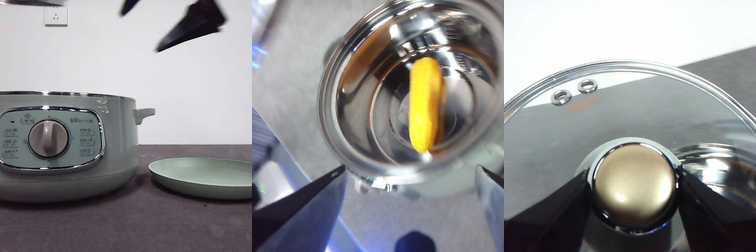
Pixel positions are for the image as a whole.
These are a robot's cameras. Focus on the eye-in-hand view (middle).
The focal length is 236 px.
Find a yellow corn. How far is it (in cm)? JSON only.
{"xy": [424, 110], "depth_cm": 29.2}
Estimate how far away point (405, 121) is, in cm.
35.8
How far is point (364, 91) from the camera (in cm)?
35.7
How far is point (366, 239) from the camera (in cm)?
35.4
